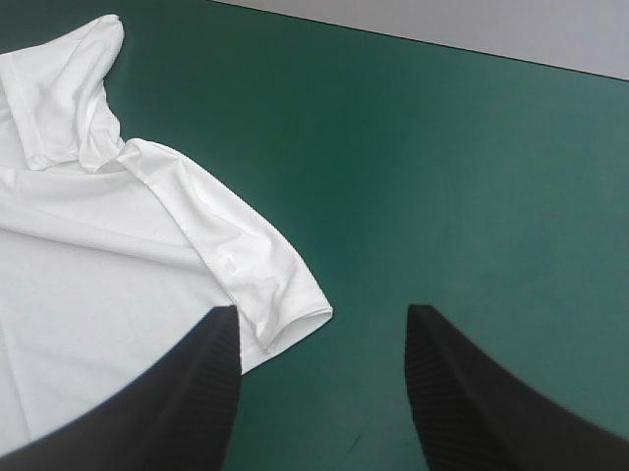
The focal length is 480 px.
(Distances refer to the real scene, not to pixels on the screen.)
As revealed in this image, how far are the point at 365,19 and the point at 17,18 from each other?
54.4cm

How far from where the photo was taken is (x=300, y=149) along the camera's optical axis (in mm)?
524

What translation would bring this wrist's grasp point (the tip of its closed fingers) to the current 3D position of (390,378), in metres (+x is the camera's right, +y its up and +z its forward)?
(0.062, -0.104, 0.276)

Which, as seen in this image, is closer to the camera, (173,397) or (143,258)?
(173,397)

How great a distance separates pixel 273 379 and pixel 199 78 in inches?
14.96

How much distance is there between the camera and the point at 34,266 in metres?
0.525

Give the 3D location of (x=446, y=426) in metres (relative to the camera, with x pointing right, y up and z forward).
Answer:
(0.024, -0.039, 0.090)

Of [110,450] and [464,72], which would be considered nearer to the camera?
[110,450]

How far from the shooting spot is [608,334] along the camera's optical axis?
38.1 centimetres

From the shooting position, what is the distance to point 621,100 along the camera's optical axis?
1.543 ft

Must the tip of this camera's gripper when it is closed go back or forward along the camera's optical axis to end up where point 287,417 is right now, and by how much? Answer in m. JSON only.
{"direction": "forward", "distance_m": 0.279}

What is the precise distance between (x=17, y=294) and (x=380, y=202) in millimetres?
390

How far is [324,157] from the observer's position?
0.512 meters

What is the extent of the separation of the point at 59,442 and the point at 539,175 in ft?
1.518

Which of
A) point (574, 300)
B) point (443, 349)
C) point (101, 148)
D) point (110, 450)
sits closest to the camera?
point (110, 450)

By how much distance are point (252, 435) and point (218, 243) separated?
180 mm

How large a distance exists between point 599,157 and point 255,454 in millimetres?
399

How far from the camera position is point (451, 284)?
0.424 meters

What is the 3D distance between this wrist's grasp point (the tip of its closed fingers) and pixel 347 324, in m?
0.312

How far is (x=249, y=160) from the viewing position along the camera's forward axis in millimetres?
531

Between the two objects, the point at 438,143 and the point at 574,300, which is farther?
the point at 438,143

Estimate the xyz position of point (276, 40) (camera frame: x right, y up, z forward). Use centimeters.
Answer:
(-4.6, 21.5, 60.8)

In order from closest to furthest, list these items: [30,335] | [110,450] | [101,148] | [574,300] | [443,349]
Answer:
[110,450]
[443,349]
[574,300]
[30,335]
[101,148]

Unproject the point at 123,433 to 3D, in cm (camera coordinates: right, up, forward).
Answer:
(-2.6, -3.1, 6.8)

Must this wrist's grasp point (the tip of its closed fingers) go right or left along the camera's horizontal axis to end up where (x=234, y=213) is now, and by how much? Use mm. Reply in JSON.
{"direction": "left", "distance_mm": 83}

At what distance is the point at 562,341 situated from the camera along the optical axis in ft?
1.264

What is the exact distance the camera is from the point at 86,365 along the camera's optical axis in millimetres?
460
